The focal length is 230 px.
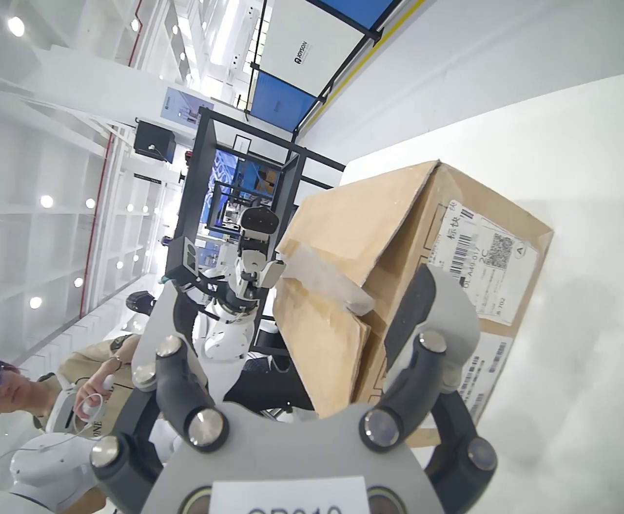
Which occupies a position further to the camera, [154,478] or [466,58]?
[466,58]

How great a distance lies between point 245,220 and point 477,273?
11.37 inches

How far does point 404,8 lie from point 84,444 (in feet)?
10.53

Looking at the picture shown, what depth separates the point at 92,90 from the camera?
98.27 inches

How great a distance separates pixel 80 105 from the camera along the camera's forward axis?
2.50m

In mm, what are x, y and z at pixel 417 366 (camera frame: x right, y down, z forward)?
(33, 32, 68)

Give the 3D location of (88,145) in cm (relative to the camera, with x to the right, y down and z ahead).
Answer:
(-350.3, -183.9, 363.6)

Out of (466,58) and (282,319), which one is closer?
(282,319)

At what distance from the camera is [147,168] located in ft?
13.79

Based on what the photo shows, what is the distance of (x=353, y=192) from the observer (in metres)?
0.26

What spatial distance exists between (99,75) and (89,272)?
3382 millimetres

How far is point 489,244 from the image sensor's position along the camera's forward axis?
7.24 inches

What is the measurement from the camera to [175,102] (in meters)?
2.73

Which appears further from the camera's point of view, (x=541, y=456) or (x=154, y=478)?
(x=541, y=456)

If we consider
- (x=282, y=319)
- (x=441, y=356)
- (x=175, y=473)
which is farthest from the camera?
(x=282, y=319)

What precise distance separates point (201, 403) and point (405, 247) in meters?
0.15

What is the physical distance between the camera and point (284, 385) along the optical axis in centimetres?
99.2

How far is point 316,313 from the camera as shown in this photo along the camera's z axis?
0.858ft

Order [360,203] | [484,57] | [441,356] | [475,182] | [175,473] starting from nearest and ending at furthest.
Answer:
[175,473]
[441,356]
[475,182]
[360,203]
[484,57]

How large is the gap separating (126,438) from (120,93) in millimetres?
3810

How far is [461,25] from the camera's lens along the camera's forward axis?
1207mm

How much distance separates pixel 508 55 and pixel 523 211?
1.35m

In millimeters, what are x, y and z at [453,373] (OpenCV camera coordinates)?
(48, 37, 74)
